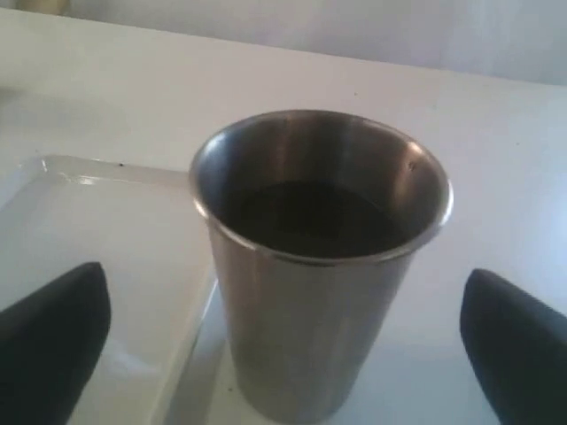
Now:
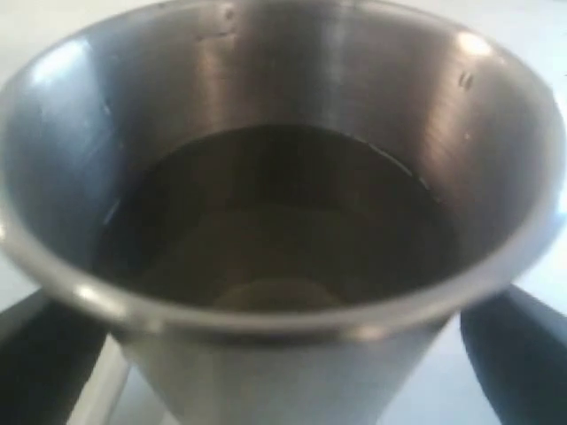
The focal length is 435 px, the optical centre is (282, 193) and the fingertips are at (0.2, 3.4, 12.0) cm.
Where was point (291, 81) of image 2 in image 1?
[323, 159]
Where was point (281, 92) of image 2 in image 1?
[317, 165]
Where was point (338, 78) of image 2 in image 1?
[347, 158]
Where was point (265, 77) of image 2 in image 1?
[309, 156]
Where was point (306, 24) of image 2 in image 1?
[332, 129]
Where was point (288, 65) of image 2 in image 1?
[323, 150]
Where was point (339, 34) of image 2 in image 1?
[349, 136]
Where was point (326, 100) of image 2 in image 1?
[339, 169]
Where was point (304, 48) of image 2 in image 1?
[330, 142]
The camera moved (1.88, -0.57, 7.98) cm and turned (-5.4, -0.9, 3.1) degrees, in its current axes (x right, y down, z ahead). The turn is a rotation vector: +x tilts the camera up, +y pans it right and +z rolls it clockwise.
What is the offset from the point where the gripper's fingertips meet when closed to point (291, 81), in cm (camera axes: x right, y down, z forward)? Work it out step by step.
In image 1: (323, 159)
Lens distortion: small
With the camera's turn undone = (323, 159) rotated by (5.4, 0.9, -3.1) degrees = (327, 115)
Parallax in x = 327 − 291 = 36 px
Pixels from centre = 327 − 282 = 45 px
Depth = (focal length × move right − pixels from centre × move ahead) ÷ parallax = (435 × 1.88 − 45 × 7.98) ÷ 36 = (817.8 − 359.1) ÷ 36 = 458.7 ÷ 36 = 12.7 cm
Right of the camera = (x − centre x) × depth ÷ focal length = (291 − 282) × 12.7 ÷ 435 = 0.3 cm
Down from the camera = (y − centre y) × depth ÷ focal length = (81 − 193) × 12.7 ÷ 435 = -3.3 cm
From the fingertips = (right, down, depth) − fingertips = (0.3, -3.3, 12.7) − (0.2, 3.4, 12.0) = (0.1, -6.7, 0.7) cm
Between the fingers? no
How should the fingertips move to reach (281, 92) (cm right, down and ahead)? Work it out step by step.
In image 1: (317, 165)
Lens distortion: small
With the camera's turn undone = (317, 165) rotated by (5.4, 0.9, -3.1) degrees = (322, 121)
Parallax in x = 322 − 281 = 41 px
Pixels from centre = 322 − 282 = 40 px
Depth = (focal length × move right − pixels from centre × move ahead) ÷ parallax = (435 × 1.88 − 40 × 7.98) ÷ 41 = (817.8 − 319.2) ÷ 41 = 498.6 ÷ 41 = 12.2 cm
Right of the camera = (x − centre x) × depth ÷ focal length = (281 − 282) × 12.2 ÷ 435 = 0.0 cm
Down from the camera = (y − centre y) × depth ÷ focal length = (92 − 193) × 12.2 ÷ 435 = -2.8 cm
From the fingertips = (right, down, depth) − fingertips = (0.0, -2.8, 12.2) − (0.2, 3.4, 12.0) = (-0.2, -6.2, 0.2) cm
Between the fingers? no
